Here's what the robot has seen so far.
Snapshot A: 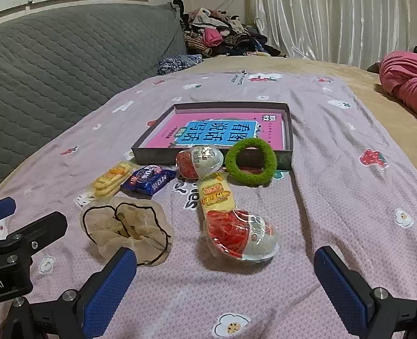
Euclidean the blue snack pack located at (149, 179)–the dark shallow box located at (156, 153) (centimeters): 8.7
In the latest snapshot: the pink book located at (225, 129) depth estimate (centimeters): 47.9
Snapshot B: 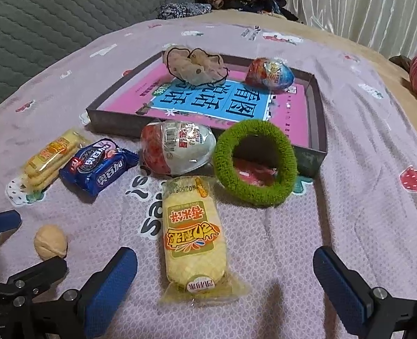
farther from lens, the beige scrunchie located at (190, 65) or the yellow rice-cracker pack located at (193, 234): beige scrunchie
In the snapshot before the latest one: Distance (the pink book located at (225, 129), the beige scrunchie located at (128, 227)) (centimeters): 31.8
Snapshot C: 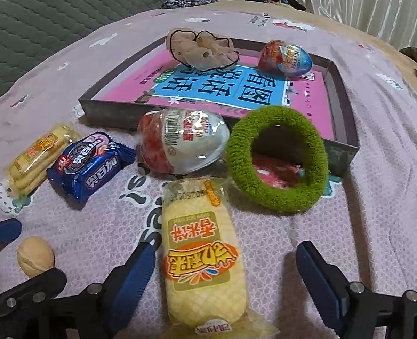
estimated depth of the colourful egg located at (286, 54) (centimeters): 25.2
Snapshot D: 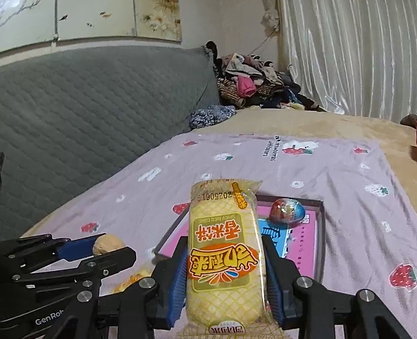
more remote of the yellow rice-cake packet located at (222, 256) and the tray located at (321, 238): tray
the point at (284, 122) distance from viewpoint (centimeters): 121.2
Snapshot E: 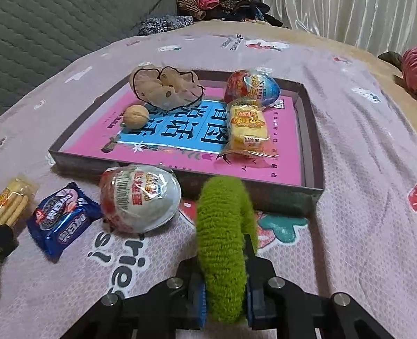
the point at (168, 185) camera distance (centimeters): 15.5
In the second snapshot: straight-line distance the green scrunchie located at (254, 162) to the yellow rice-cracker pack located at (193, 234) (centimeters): 12.1
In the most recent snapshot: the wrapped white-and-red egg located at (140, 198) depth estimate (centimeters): 14.5
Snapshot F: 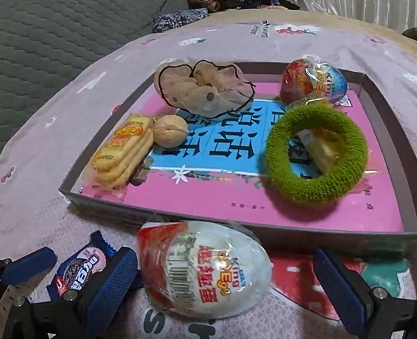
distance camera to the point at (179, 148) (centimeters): 21.3
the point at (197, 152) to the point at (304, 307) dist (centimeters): 15.5
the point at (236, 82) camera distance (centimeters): 22.6
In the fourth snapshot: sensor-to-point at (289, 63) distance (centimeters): 220.1
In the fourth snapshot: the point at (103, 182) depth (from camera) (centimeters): 72.9
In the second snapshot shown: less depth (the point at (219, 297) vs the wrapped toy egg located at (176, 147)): point at (219, 297)
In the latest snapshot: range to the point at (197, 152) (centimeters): 20.0
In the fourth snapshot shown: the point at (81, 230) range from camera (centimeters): 48.4
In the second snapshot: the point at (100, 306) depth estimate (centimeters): 6.6
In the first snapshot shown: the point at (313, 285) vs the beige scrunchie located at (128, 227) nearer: point at (313, 285)
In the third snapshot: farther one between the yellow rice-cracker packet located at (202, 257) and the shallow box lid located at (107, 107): shallow box lid
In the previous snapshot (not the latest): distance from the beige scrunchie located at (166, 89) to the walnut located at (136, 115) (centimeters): 5.7
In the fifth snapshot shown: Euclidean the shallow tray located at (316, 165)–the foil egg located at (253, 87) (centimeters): 13.9
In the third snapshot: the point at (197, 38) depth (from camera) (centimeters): 28.5
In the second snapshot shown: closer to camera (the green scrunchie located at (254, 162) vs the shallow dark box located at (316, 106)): green scrunchie
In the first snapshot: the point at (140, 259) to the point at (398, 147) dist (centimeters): 55.8
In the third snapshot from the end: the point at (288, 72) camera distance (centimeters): 224.2
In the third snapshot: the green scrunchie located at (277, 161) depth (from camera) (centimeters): 18.3
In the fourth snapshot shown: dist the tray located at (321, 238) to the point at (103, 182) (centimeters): 72.1
